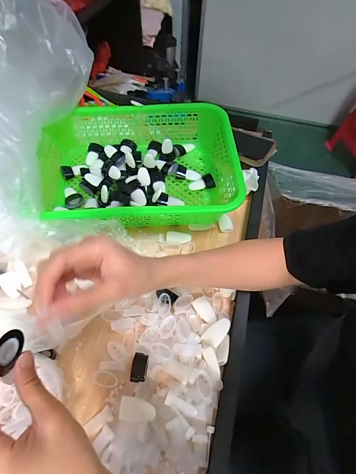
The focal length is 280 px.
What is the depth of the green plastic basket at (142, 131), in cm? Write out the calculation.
Edge pixels: (40, 170), (240, 164)
Actual size ~ 36.9 cm
Size in pixels = sqrt((240 - 40)**2 + (170 - 164)**2) = 200 px
Distance = focal length * actual size / size in pixels = 280 * 36.9 / 200 = 51.7 cm
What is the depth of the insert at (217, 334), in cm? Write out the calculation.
Edge pixels: (227, 318), (206, 345)
Actual size ~ 4.6 cm
Size in pixels = sqrt((227 - 206)**2 + (345 - 318)**2) = 34 px
Distance = focal length * actual size / size in pixels = 280 * 4.6 / 34 = 37.9 cm
